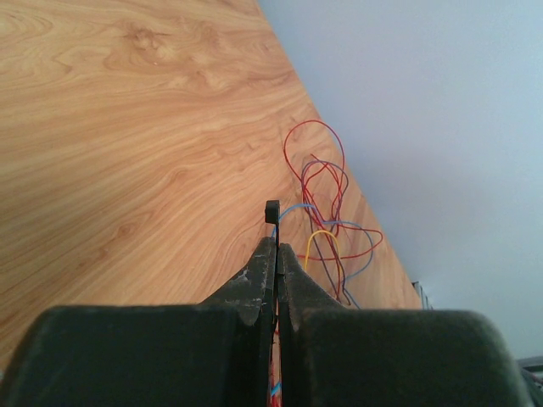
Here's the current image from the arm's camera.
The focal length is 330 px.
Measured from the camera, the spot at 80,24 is 8 in away.
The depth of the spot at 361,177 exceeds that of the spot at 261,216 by 15 in.
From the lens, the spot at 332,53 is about 24 in away.
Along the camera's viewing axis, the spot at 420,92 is 23 in out.
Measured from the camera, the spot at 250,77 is 15 in away.
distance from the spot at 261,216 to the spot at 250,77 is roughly 8 in
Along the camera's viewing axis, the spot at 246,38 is 17 in out.
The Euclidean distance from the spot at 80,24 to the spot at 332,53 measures 19 in.
